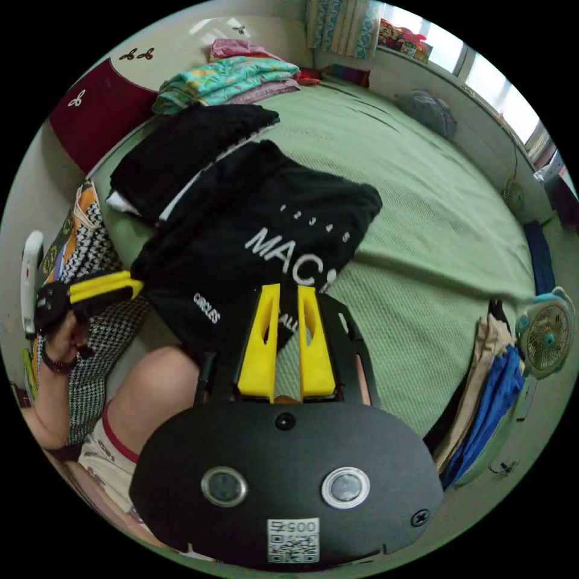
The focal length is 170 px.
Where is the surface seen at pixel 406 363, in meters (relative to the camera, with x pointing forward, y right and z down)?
(0.220, 0.188, 0.110)

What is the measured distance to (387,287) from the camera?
247 millimetres

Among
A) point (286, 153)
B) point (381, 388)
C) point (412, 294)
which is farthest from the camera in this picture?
point (286, 153)

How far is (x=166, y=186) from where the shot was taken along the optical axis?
25.7 cm

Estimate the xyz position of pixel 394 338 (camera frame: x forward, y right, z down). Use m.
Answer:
(0.231, 0.167, 0.068)

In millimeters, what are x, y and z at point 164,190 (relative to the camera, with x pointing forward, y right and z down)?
(256, -254, -213)

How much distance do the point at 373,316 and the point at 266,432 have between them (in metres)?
0.241

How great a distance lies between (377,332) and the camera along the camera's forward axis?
235 mm

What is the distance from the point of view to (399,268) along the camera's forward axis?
9.92 inches

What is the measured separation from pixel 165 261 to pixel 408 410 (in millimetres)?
484

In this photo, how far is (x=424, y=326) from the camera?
23.1 centimetres

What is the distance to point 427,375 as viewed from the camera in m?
0.213

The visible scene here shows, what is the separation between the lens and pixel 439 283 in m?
0.243

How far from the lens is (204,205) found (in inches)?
10.46

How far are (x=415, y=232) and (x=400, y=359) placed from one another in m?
0.247

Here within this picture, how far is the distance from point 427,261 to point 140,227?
604mm

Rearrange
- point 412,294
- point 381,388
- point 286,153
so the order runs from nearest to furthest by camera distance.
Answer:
point 381,388, point 412,294, point 286,153

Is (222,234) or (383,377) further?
(222,234)

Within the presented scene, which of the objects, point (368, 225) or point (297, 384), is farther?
point (368, 225)

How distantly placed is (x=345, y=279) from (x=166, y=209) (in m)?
0.359

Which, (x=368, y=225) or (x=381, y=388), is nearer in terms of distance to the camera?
(x=381, y=388)

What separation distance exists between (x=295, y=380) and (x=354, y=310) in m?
0.133

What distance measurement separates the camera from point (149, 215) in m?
0.256
